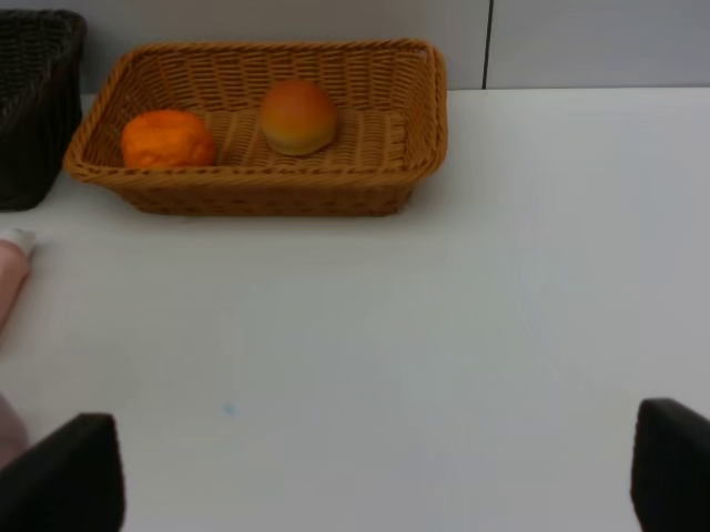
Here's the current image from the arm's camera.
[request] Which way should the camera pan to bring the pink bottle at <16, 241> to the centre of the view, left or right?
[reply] left
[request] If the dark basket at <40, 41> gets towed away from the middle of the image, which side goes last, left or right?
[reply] right
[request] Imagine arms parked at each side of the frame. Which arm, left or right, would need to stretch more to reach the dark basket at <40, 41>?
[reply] right
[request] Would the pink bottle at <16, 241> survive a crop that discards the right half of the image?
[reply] yes
